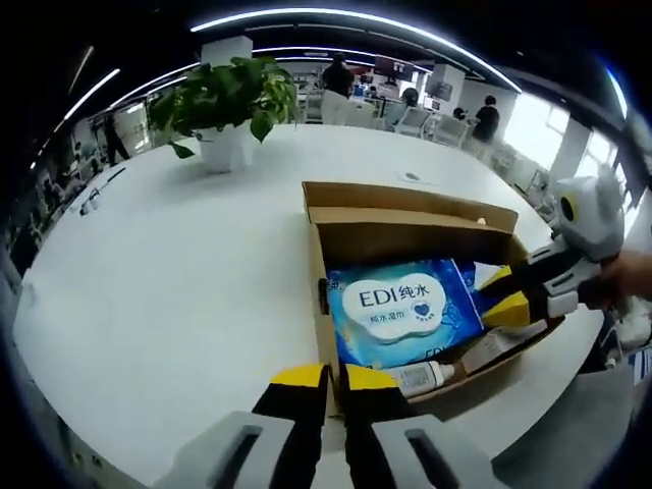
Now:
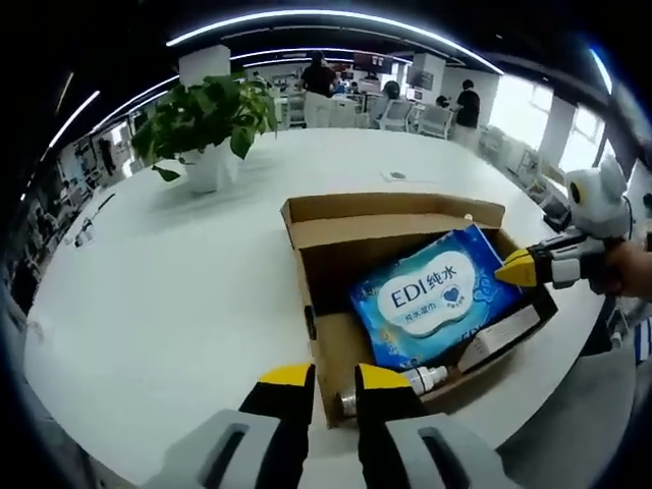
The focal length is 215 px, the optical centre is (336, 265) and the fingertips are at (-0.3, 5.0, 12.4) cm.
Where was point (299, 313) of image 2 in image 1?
[306, 294]
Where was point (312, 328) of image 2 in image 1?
[324, 303]
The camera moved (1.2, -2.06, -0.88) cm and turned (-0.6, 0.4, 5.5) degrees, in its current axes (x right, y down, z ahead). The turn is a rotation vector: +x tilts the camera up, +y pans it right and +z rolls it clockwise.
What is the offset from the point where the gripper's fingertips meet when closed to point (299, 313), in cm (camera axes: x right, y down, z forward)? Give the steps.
Same point in image 1: (306, 294)
Lens distortion: too large to triangulate
Depth ≈ 25.3 cm
Right of the camera ≈ -4.5 cm
Down from the camera ≈ 5.8 cm
From the fingertips = (right, down, depth) - fingertips = (-4.5, 5.8, 25.3) - (-0.3, 5.0, 12.4) = (-4.2, 0.8, 12.9) cm
Would closing now pinch that exact spot? no
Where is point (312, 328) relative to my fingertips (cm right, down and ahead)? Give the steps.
Same point in image 1: (324, 303)
Lens distortion: too large to triangulate
Depth ≈ 15.6 cm
Right of the camera = (x - centre x) * depth / focal length = (312 - 336) * 15.6 / 215 = -1.7 cm
Down from the camera = (y - centre y) * depth / focal length = (328 - 265) * 15.6 / 215 = 4.6 cm
From the fingertips = (right, down, depth) - fingertips = (-1.7, 4.6, 15.6) - (-0.3, 5.0, 12.4) = (-1.4, -0.4, 3.2) cm
Would closing now pinch that exact spot? no
